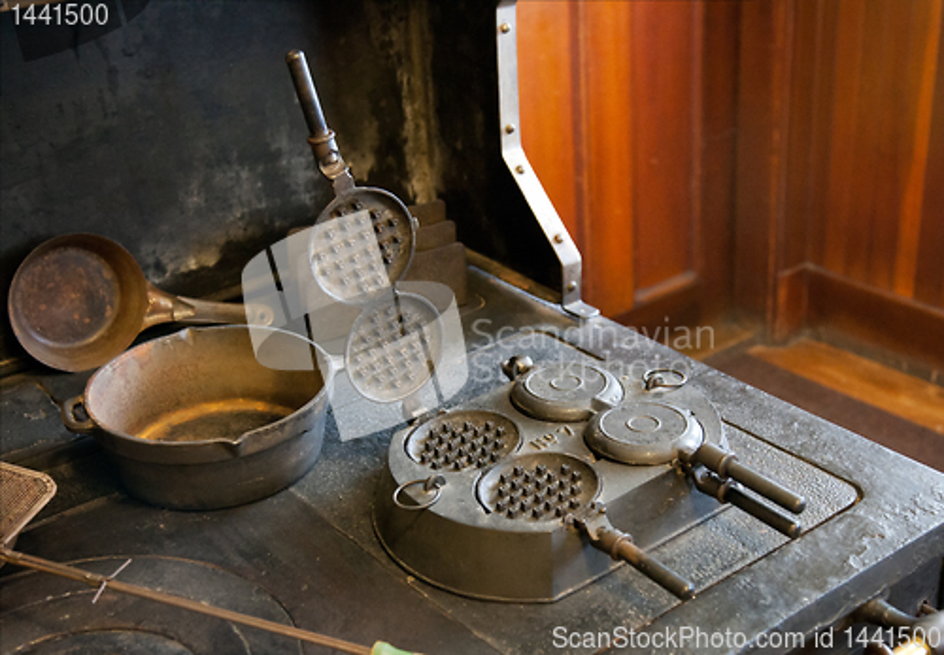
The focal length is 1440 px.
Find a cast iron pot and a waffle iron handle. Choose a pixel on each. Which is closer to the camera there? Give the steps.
Cast iron pot: at (210, 414), depth ≈ 157.6 cm
Waffle iron handle: at (316, 119), depth ≈ 142.7 cm
Compare the depths: 142.7 < 157.6
Answer: waffle iron handle
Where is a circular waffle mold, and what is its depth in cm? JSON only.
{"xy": [539, 487], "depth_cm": 133.1}
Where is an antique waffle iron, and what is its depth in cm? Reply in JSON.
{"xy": [563, 482], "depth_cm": 133.4}
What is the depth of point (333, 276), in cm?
151.0
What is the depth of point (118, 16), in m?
1.653
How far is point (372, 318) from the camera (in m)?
1.492
